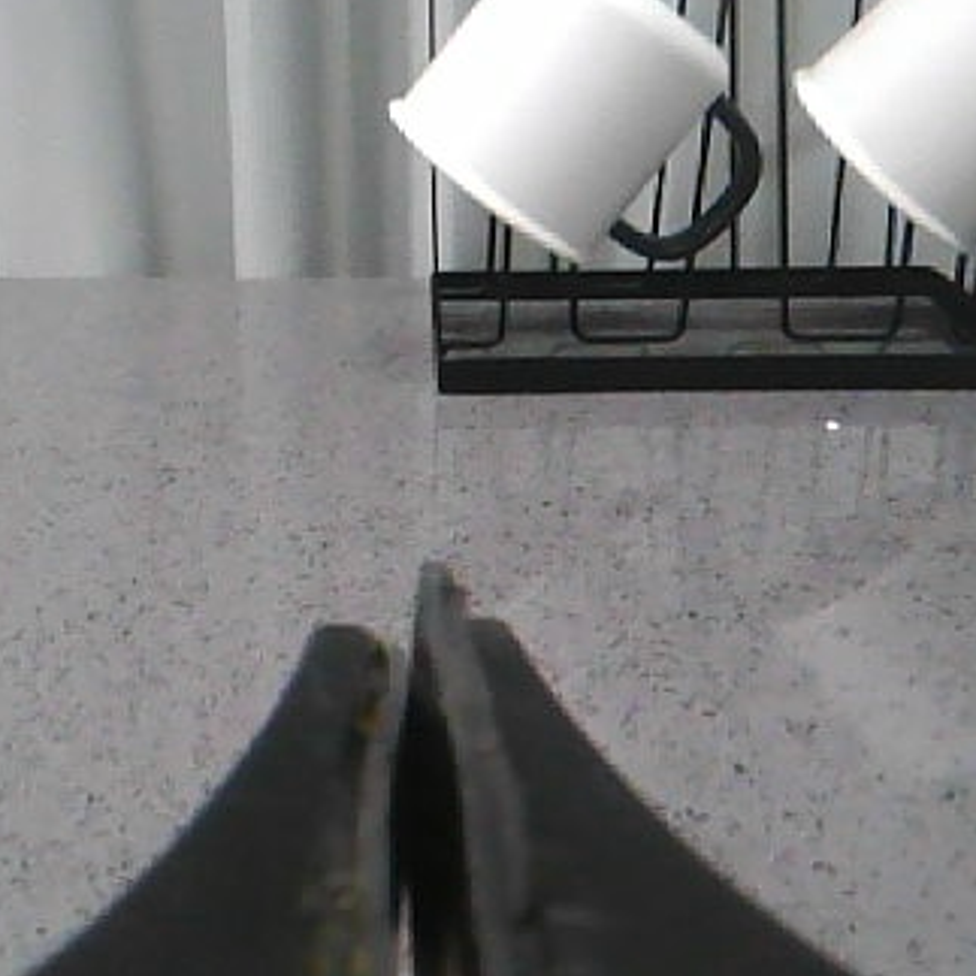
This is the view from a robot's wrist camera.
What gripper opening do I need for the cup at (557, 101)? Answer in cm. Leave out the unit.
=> 8.6
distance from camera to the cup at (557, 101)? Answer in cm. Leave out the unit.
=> 48.8
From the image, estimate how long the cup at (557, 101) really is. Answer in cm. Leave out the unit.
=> 12.3
